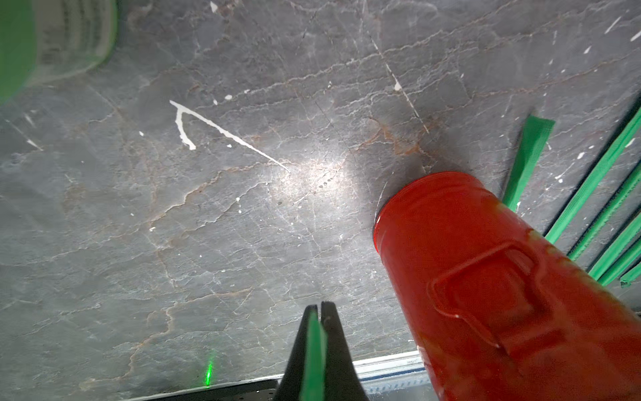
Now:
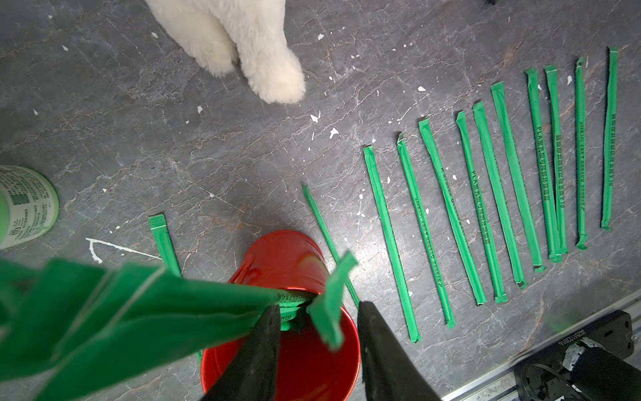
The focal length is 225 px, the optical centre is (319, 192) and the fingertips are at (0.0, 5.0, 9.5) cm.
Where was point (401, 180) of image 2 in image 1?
out of view
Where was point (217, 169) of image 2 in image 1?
[431, 36]
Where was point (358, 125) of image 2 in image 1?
out of view
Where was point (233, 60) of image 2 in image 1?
out of view
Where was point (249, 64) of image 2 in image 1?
out of view
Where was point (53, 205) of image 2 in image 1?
[109, 7]
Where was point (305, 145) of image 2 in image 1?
[589, 40]
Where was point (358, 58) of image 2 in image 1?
out of view
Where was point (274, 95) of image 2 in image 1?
out of view
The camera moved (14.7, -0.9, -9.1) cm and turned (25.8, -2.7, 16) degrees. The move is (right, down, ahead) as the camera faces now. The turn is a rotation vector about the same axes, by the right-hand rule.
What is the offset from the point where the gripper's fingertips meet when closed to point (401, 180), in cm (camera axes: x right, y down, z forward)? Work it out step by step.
In image 1: out of view, so can't triangulate
Depth by eye: about 25.7 cm
Right of the camera: about 9.3 cm
Down from the camera: about -1.2 cm
Offset = (right, down, depth) - fingertips = (9.3, -1.2, 25.7) - (0.0, 5.0, 9.5) = (9.3, -6.2, 16.2) cm
If I closed now, would that point be between the fingertips? no
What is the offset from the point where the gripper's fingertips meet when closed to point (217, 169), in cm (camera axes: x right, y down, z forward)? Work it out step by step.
In image 1: (431, 36)
Lens distortion: small
With the camera's turn undone = (431, 36) rotated by (-25.8, 2.7, -16) degrees = (395, 134)
Disparity in x = 395 - 217 = 178 px
Pixels from centre = 395 - 319 = 76 px
Depth = (focal length * move right - pixels from centre * move ahead) / disparity = (225 * 14.7 - 76 * (-9.1)) / 178 = (3307.5 - (-691.6)) / 178 = 3999.1 / 178 = 22.5 cm
Right of the camera: about -10.3 cm
Down from the camera: about -2.1 cm
Offset = (right, down, depth) - fingertips = (-10.3, -2.1, 22.5) - (0.0, 5.0, 9.5) = (-10.3, -7.1, 13.0) cm
If I closed now, would that point be between the fingertips? no
